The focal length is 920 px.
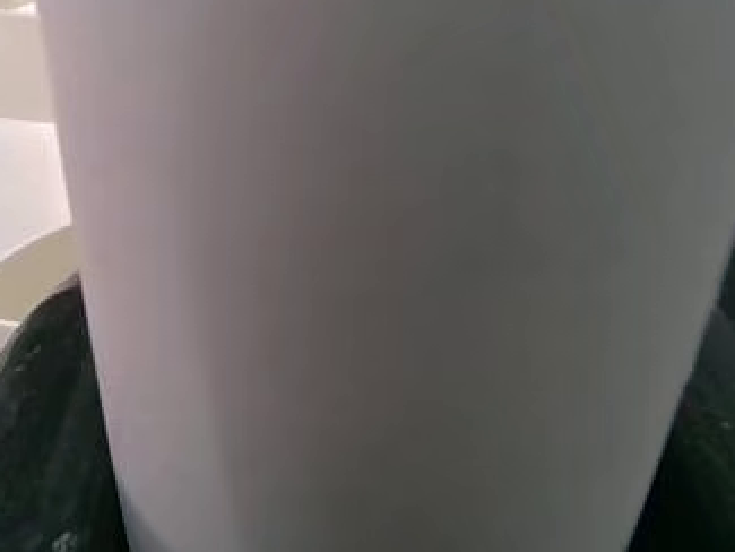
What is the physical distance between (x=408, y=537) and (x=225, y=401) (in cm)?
1.3

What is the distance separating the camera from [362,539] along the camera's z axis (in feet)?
0.18

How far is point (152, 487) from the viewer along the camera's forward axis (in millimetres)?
59

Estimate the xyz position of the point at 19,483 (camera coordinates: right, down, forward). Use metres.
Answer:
(-0.022, 0.013, 0.056)

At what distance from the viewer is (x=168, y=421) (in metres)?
0.06

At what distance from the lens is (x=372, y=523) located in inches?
2.19

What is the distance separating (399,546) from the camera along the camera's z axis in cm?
5.6

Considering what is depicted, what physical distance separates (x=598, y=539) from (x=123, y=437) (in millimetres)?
31

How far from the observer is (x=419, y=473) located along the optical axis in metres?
0.05

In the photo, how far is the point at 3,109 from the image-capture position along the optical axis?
0.24m

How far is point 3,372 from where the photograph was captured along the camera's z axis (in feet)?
0.21

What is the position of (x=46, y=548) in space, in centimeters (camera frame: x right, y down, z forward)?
(-1.9, 1.6, 5.4)

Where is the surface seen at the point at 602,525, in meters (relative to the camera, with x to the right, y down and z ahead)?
(0.014, 0.015, 0.061)

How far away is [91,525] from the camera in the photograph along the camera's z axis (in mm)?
57
